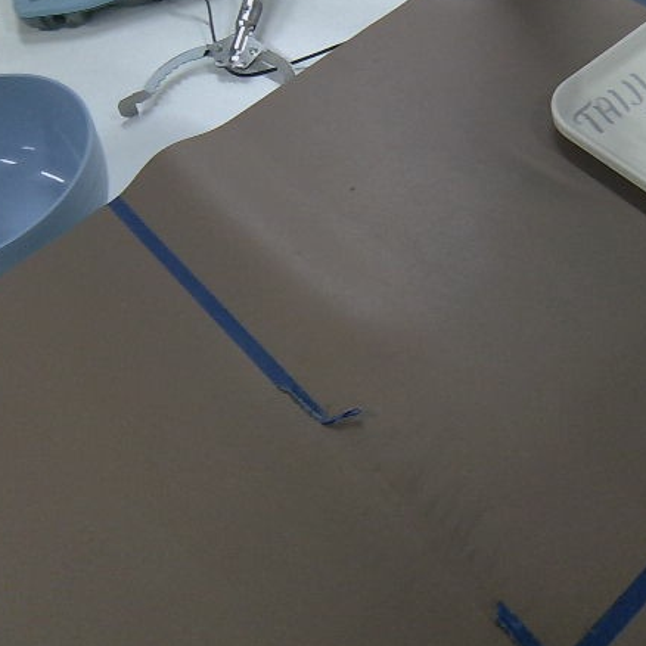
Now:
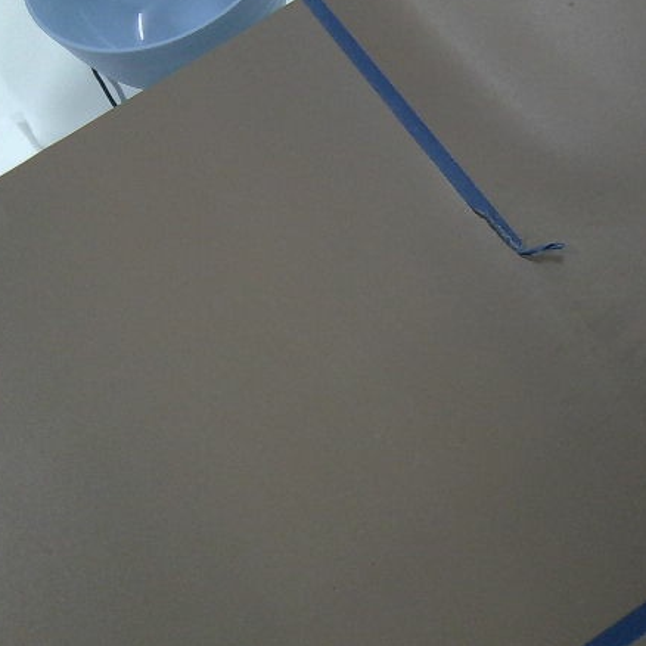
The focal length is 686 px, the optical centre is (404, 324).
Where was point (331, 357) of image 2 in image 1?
[144, 556]
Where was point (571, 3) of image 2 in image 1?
[353, 188]
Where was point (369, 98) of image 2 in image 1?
[175, 291]
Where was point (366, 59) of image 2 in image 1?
[171, 255]
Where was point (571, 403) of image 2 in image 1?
[381, 566]
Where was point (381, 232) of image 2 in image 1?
[190, 419]
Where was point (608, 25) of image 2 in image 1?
[386, 204]
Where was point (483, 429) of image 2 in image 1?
[298, 608]
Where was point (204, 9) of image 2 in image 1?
[26, 218]
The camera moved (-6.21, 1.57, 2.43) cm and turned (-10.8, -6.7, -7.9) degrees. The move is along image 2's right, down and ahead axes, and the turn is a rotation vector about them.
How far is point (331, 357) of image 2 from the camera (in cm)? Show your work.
Same point in image 1: (144, 556)
Lens distortion: small
Without the rotation = (144, 556) rotated by (10.8, 6.7, 7.9) degrees = (222, 384)
Shift in x = 222 - 331 = -109 px
Pixels from centre = 222 - 404 = -182 px
Depth = (focal length * move right - pixels from centre * move ahead) / shift = (686 * (-6.21) - (-182) * 2.43) / (-109) = (-4260.06 - (-442.26)) / (-109) = -3817.8 / (-109) = 35.0 cm
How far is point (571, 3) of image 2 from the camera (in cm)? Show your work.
Same point in image 1: (353, 188)
Lens distortion: small
Without the rotation = (353, 188) rotated by (10.8, 6.7, 7.9) degrees = (462, 46)
Shift in x = 462 - 571 = -109 px
Pixels from centre = 462 - 404 = 58 px
Depth = (focal length * move right - pixels from centre * move ahead) / shift = (686 * (-6.21) - 58 * 2.43) / (-109) = (-4260.06 - 140.94) / (-109) = -4401 / (-109) = 40.4 cm
